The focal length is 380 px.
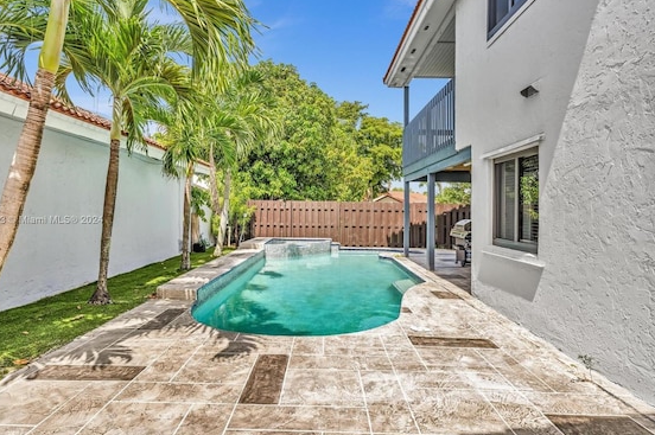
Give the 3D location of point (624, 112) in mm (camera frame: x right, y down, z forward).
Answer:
(2674, -950, 3405)

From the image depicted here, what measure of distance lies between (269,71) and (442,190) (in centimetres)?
2908

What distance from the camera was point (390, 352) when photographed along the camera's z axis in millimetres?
4255

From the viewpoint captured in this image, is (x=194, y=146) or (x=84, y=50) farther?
(x=194, y=146)

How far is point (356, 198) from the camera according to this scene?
33.2 meters

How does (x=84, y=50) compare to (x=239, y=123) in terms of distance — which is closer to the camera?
(x=84, y=50)

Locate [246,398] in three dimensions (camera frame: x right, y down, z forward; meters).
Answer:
(-0.67, 1.51, 3.15)

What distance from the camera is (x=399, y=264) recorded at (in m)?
12.1

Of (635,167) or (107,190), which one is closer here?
(635,167)

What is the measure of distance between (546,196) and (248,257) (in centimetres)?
924

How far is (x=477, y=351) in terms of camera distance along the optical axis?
169 inches

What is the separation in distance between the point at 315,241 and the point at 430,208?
7.01m

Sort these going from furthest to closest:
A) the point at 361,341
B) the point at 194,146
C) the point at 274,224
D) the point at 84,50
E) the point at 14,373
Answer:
the point at 274,224, the point at 194,146, the point at 84,50, the point at 361,341, the point at 14,373

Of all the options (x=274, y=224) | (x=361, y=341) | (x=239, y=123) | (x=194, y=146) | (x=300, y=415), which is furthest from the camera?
(x=274, y=224)

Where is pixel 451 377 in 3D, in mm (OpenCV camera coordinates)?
(1179, 1524, 3595)

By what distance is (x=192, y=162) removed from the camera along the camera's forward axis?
1012 cm

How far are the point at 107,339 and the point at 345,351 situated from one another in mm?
2874

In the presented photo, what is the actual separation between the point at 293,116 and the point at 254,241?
10.9 m

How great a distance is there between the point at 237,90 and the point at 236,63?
8915 mm

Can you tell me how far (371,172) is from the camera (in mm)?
35935

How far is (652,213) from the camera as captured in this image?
10.2 feet

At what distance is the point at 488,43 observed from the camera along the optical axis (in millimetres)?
6436

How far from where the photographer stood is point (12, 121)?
20.0 ft
